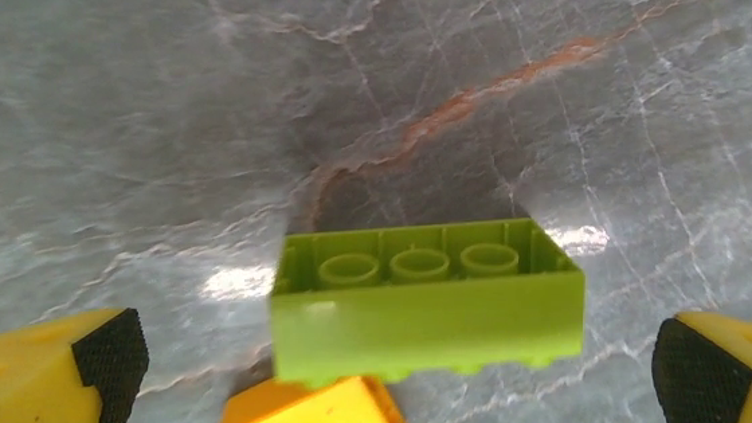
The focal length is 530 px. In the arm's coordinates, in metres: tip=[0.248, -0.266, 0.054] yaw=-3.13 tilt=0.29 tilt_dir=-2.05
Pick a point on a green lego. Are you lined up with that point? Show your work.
Green lego: at (390, 304)
Spot straight below the gripper: (392, 304)
Offset right in the image: about 0.000 m
Offset up in the image: about 0.000 m
Image right, in the arm's axes = (cos(yaw), sin(yaw)) = (cos(-3.13), sin(-3.13)) = (-1.000, -0.012)
Image up, in the arm's axes = (-sin(yaw), cos(yaw)) = (0.012, -1.000)
Move = offset right * image right + offset up * image up = 0.000 * (-1.000, -0.012) + 0.000 * (0.012, -1.000) = (0.000, 0.000) m
Goal = tip + move = (0.248, -0.266) + (0.000, 0.000) = (0.248, -0.266) m
Length of the move = sqrt(0.000^2 + 0.000^2) = 0.000 m
Lined up (within 0.02 m)? 0.000 < 0.02, so yes
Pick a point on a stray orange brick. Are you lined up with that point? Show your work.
Stray orange brick: at (348, 420)
Spot straight below the gripper: (392, 304)
Offset right in the image: about -0.009 m
Offset up in the image: about -0.039 m
Image right, in the arm's axes = (cos(yaw), sin(yaw)) = (cos(-3.13), sin(-3.13)) = (-1.000, -0.012)
Image up, in the arm's axes = (-sin(yaw), cos(yaw)) = (0.012, -1.000)
Move = offset right * image right + offset up * image up = -0.009 * (-1.000, -0.012) + (-0.039) * (0.012, -1.000) = (0.009, 0.039) m
Goal = tip + move = (0.248, -0.266) + (0.009, 0.039) = (0.257, -0.227) m
Length of the move = sqrt(0.009^2 + 0.039^2) = 0.040 m
Lined up (within 0.02 m)? 0.040 >= 0.02, so no
